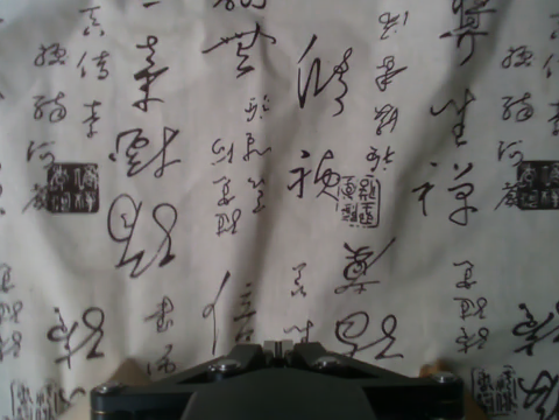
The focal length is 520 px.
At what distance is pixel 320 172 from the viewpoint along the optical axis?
0.335m

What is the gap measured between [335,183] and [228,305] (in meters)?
0.104

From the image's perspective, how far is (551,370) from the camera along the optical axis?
34.2cm

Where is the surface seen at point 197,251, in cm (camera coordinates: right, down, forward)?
(-5.2, 2.6, 33.6)

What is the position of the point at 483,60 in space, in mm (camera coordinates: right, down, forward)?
(130, -95, 334)

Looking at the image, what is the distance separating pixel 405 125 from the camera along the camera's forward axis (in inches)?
13.13

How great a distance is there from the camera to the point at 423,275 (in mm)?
339

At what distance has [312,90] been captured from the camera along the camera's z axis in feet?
1.090

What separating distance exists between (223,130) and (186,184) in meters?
0.042

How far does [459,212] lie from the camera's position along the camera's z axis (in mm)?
338

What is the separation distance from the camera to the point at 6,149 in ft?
1.088

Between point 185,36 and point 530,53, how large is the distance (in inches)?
8.62

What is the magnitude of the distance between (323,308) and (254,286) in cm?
4.7

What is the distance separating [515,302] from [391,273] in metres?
0.083

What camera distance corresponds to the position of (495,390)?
342mm

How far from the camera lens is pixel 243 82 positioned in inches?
12.98

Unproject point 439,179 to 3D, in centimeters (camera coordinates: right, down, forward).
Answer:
(10.3, -2.0, 33.6)

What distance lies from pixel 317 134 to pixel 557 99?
15.6 centimetres
